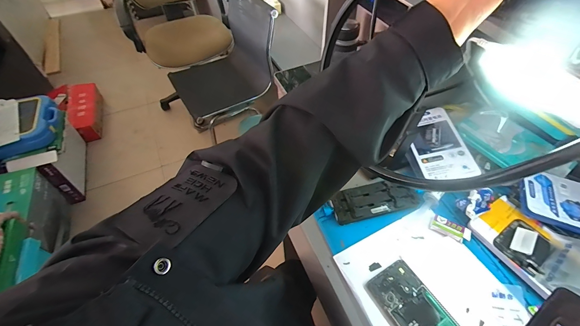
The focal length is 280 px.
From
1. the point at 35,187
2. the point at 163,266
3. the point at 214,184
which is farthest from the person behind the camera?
the point at 35,187

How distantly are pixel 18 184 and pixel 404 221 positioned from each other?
4.249 feet

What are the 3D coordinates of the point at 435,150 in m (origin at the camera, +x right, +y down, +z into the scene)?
(0.274, -0.023, 0.526)

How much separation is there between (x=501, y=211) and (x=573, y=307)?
0.24m

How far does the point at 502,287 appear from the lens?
0.41m

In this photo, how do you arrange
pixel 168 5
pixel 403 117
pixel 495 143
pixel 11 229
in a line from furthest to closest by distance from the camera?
1. pixel 168 5
2. pixel 11 229
3. pixel 495 143
4. pixel 403 117

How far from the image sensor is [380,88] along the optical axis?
0.898 ft

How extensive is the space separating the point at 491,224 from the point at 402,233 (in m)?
0.14

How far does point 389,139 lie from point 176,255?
23.3 centimetres

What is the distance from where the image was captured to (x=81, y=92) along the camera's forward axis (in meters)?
1.60

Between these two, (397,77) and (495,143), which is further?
(495,143)

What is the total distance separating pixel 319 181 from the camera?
0.953 feet

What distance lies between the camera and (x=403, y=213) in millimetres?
487

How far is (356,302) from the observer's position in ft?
1.36

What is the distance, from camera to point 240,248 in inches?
9.38

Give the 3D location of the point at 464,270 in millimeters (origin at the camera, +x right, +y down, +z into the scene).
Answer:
(273, 168, 436)

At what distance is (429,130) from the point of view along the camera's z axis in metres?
0.55

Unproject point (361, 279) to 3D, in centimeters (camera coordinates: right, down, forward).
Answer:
(11.0, 17.9, 43.0)

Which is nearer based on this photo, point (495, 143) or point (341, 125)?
point (341, 125)

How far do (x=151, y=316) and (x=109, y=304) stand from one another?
0.082 ft

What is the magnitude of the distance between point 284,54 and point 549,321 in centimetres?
174.7

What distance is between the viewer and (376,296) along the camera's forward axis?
41.2cm

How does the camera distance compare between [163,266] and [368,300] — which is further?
[368,300]
